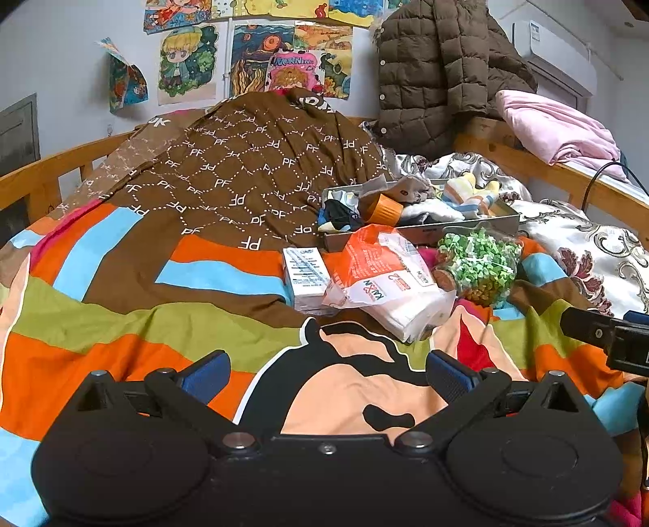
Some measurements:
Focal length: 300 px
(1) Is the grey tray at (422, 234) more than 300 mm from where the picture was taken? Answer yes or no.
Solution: Yes.
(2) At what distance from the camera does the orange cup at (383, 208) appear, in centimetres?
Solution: That's 45.1 cm.
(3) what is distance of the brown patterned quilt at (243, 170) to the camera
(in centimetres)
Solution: Maybe 63.7 cm.
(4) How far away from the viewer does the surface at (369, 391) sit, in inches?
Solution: About 9.6 in from the camera.
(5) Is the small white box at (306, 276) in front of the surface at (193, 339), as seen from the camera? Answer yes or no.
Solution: No.
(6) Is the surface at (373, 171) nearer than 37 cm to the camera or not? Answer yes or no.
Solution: No.
